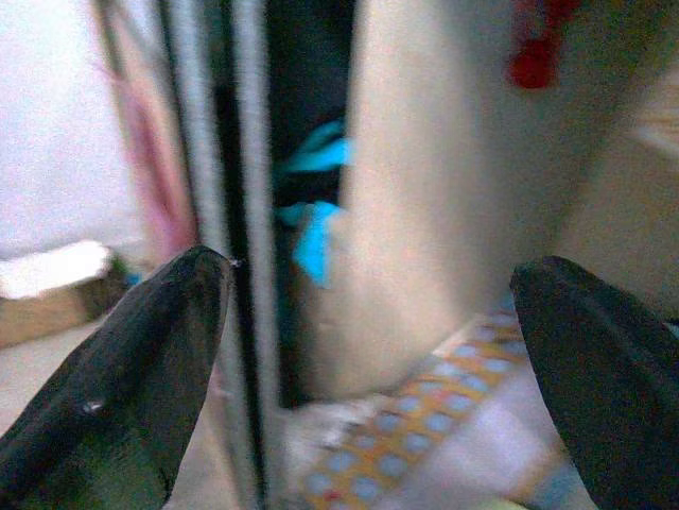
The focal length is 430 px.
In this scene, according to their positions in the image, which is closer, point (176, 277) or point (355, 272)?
point (176, 277)

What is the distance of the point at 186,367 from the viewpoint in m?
0.08

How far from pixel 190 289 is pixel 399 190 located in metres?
0.36

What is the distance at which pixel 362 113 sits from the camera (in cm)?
35.7

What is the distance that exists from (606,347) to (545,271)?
0.02m

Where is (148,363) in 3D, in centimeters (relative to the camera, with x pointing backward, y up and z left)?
(-6.2, -1.6, 2.8)

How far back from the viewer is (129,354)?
6.0 cm

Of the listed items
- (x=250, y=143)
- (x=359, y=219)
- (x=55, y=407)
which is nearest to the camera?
(x=55, y=407)

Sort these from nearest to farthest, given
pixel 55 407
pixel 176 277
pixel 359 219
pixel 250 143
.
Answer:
pixel 55 407
pixel 176 277
pixel 250 143
pixel 359 219

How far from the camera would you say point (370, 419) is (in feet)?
1.84

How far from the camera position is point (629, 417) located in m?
0.06

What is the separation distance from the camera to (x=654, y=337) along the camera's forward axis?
0.210 feet

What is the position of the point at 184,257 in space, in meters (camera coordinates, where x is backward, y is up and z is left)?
(-0.082, -0.001, 0.030)

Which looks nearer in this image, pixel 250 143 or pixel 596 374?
pixel 596 374

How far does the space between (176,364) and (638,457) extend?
0.234ft

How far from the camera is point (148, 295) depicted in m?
0.07

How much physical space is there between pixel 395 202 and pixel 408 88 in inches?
4.44

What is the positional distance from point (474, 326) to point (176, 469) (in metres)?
0.59

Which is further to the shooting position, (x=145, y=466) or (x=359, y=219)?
(x=359, y=219)

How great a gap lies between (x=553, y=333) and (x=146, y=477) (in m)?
0.07

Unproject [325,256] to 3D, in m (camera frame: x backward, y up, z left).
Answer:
(-0.479, -0.007, 0.017)

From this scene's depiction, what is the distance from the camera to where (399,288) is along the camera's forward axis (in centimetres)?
51.7

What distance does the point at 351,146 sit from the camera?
1.235 feet
